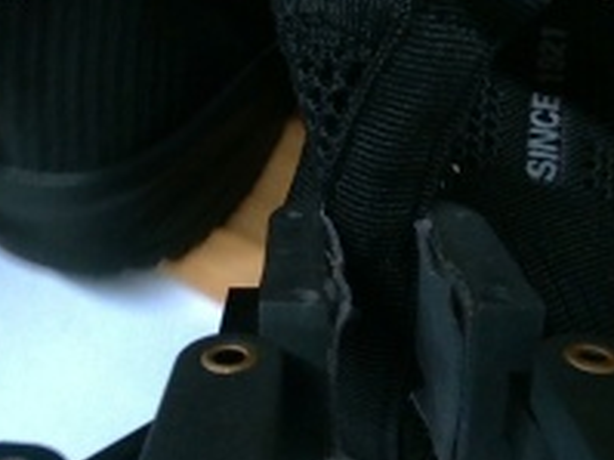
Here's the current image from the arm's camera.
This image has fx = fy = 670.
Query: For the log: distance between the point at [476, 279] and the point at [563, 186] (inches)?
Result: 1.7 inches
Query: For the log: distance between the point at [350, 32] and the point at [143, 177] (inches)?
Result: 4.2 inches
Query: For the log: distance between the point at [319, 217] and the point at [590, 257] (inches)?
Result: 1.8 inches
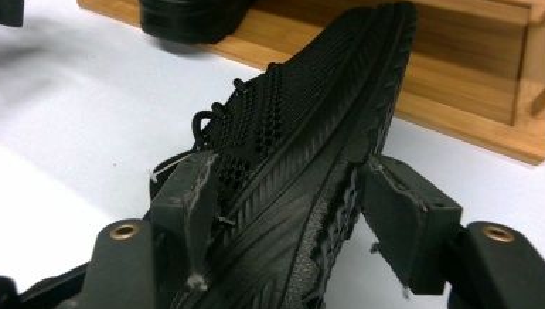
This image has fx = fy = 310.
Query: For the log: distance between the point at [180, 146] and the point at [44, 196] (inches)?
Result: 3.8 inches
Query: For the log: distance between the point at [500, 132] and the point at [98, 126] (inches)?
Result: 11.7 inches
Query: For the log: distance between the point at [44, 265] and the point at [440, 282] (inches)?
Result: 8.0 inches
